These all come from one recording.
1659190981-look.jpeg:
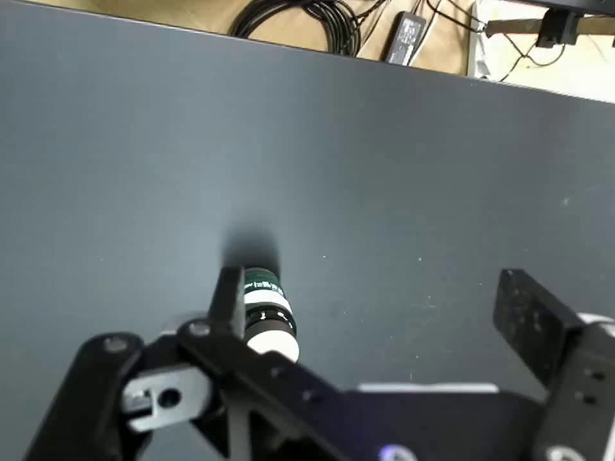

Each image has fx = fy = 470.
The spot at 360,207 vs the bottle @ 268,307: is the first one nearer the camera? no
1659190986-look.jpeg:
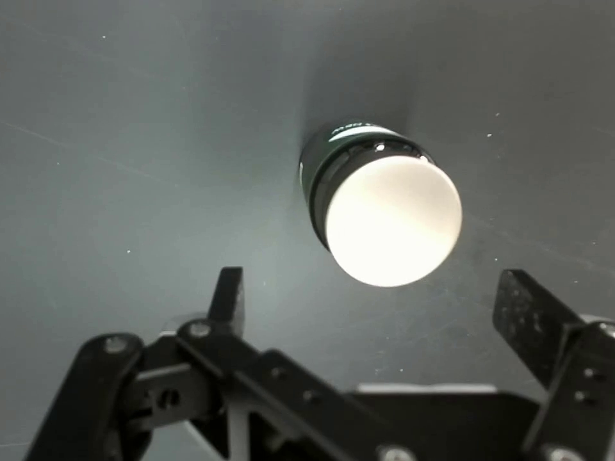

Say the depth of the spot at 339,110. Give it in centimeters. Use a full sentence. From the viewpoint of this photo, the spot at 339,110 is 28.7 centimetres away.
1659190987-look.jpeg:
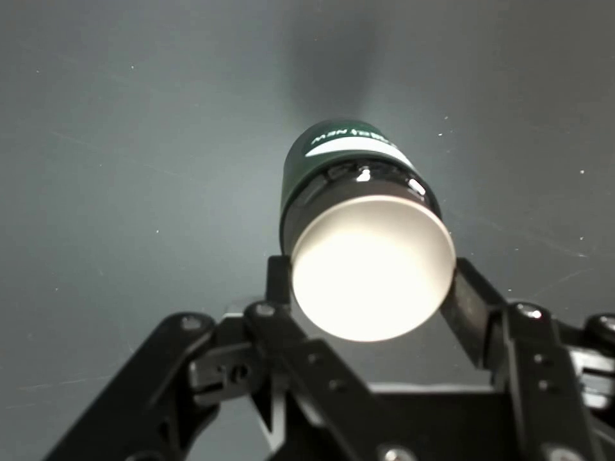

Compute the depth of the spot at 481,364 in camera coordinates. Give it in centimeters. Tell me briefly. The camera depth at the spot at 481,364 is 14.2 centimetres.
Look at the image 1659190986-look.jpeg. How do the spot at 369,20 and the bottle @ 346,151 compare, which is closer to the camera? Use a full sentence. Between the spot at 369,20 and the bottle @ 346,151, the one more in the foreground is the bottle @ 346,151.
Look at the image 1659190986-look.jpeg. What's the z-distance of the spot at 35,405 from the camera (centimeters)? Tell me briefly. The camera depth at the spot at 35,405 is 33.9 centimetres.
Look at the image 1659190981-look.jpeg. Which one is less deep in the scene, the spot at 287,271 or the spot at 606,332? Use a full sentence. Checking the spot at 287,271 against the spot at 606,332, the one with less depth is the spot at 606,332.
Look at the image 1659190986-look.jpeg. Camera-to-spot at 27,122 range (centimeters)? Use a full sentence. In camera coordinates, the spot at 27,122 has a depth of 27.6 centimetres.
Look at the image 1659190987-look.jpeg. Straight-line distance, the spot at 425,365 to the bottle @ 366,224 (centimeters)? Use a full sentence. The distance from the spot at 425,365 to the bottle @ 366,224 is 34.3 centimetres.
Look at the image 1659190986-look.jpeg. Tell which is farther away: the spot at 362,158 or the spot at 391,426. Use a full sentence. Looking at the spot at 362,158 and the spot at 391,426, the one further back is the spot at 362,158.
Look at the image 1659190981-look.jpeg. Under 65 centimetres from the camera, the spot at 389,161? yes
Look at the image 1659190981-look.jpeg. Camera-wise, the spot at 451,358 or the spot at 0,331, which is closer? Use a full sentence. Out of the spot at 451,358 and the spot at 0,331, closest to the camera is the spot at 0,331.
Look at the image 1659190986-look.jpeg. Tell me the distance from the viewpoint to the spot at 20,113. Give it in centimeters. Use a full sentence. The spot at 20,113 appears at a camera distance of 27.4 centimetres.
